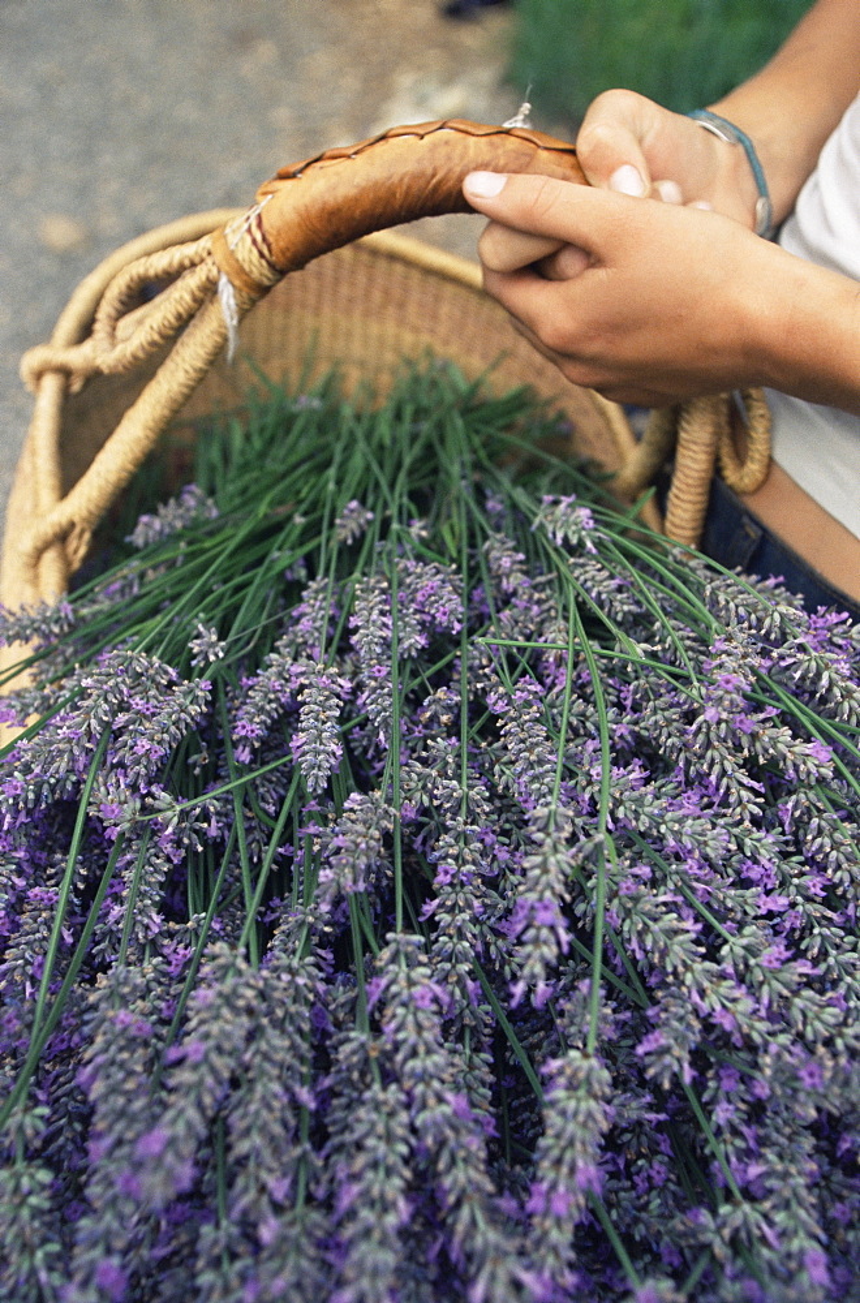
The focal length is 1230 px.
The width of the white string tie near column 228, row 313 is 7 millimeters.
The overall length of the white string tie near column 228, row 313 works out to 45 millimeters.
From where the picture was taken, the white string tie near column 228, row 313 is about 614 millimeters away.
